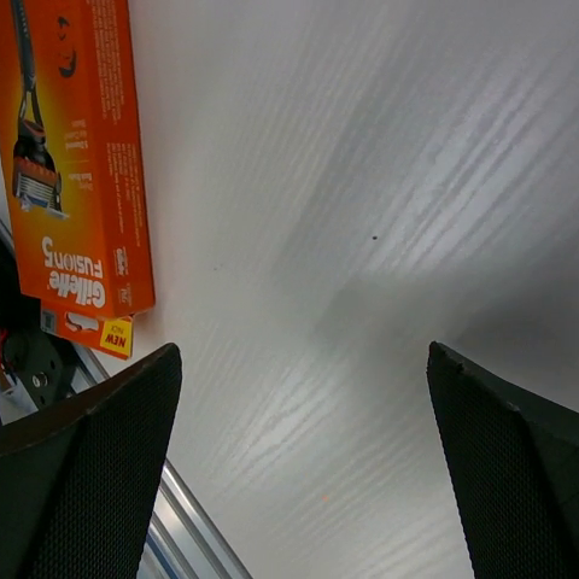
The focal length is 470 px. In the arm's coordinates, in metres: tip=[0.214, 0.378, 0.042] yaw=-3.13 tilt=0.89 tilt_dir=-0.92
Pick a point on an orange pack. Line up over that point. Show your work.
Orange pack: at (59, 59)
Going straight down, the gripper lands at: (355, 332)
Gap right in the picture ≈ -0.143 m
Gap up in the picture ≈ 0.113 m
Picture right, in the arm's axes = (cos(yaw), sin(yaw)) = (cos(-3.13), sin(-3.13)) = (-1.000, -0.012)
Picture up, in the arm's axes = (-sin(yaw), cos(yaw)) = (0.012, -1.000)
Move = gap right × picture right + gap up × picture up = -0.143 × (-1.000, -0.012) + 0.113 × (0.012, -1.000) = (0.144, -0.111) m
Goal = tip + move = (0.214, 0.378) + (0.144, -0.111) = (0.358, 0.267) m
Distance to move = √(0.144² + (-0.111)²) = 0.182 m
Lined up before moving (within 0.02 m)? 0.182 ≥ 0.02, so no
